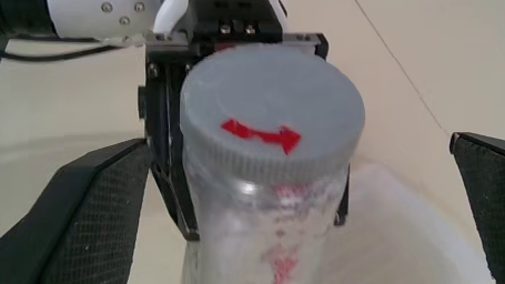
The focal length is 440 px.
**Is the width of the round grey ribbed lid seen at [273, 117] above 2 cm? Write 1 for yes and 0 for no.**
1

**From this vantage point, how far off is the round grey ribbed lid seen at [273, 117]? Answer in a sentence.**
Measured from the camera, the round grey ribbed lid seen at [273, 117] is 10.2 cm away.

